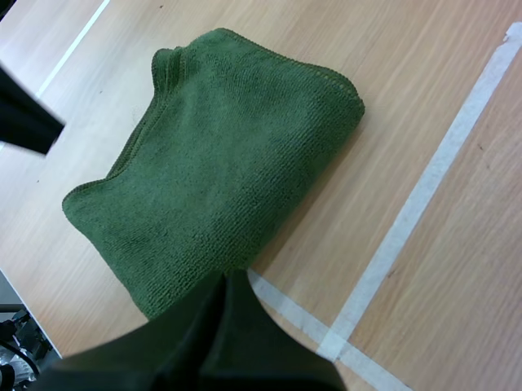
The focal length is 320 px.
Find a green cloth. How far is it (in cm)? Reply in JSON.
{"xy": [243, 122], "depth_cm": 22.5}
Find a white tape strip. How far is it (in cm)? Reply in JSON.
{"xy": [383, 260], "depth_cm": 19.6}
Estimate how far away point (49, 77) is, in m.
0.399
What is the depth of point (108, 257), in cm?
22.9
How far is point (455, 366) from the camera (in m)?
0.167
